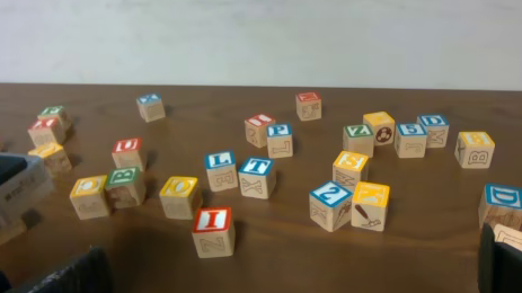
Making a two-panel strip of the wooden cube seen at (212, 232) and the J-marked block seen at (503, 205) arranged as they are in the photo, which panel goes on the left, the wooden cube seen at (212, 232) or the J-marked block seen at (503, 205)?
Answer:
the wooden cube
If the aim is to nudge the J-marked block seen at (503, 205) so it ends up further from the wooden cube seen at (212, 232), should the gripper contact the J-marked block seen at (503, 205) on its right or left side from the camera's perspective?
Answer:
left
